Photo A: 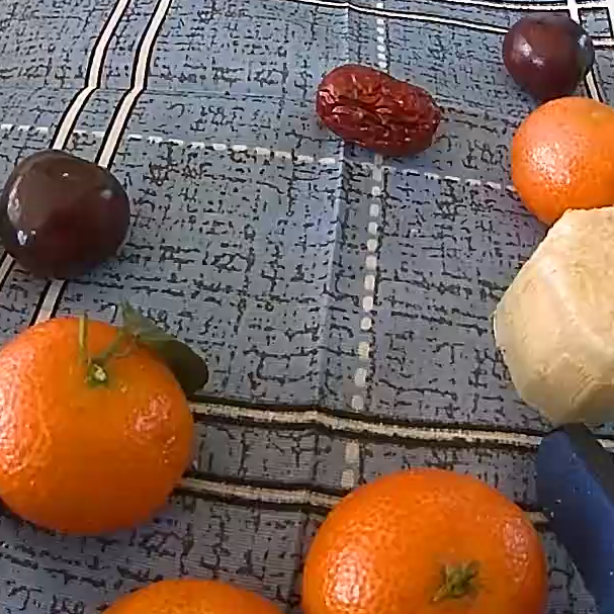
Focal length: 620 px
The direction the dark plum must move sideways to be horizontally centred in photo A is left.
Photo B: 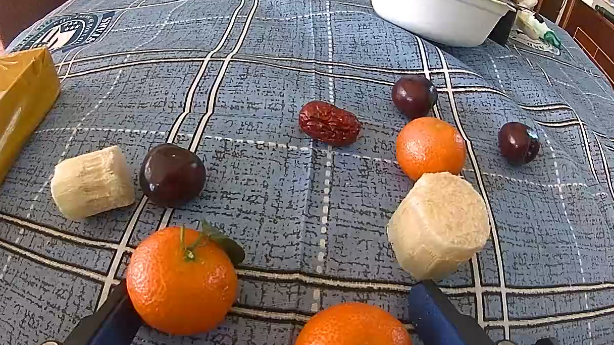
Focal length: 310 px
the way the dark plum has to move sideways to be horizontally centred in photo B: left.
